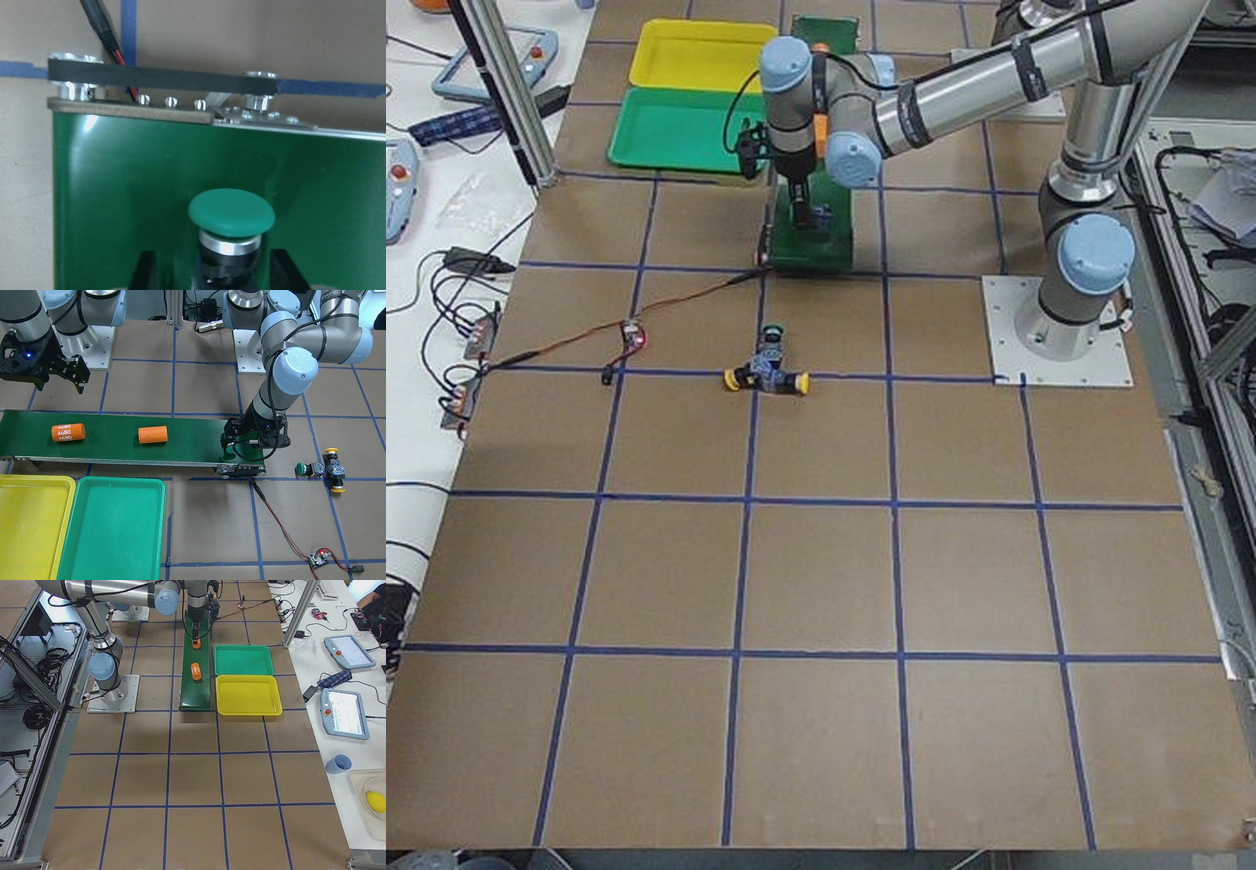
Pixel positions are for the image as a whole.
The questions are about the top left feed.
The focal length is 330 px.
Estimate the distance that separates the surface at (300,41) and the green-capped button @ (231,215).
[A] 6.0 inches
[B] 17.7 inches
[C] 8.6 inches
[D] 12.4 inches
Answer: [A] 6.0 inches
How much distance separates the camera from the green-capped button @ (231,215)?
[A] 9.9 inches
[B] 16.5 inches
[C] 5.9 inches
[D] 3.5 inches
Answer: [C] 5.9 inches
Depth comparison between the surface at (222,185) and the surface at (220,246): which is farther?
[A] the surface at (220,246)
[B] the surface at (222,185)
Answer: [B] the surface at (222,185)
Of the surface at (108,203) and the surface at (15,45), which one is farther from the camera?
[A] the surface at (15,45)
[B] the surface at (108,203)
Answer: [A] the surface at (15,45)
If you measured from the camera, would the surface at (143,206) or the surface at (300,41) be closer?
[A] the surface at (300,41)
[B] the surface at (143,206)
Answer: [B] the surface at (143,206)
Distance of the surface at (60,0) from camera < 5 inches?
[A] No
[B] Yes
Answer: [A] No
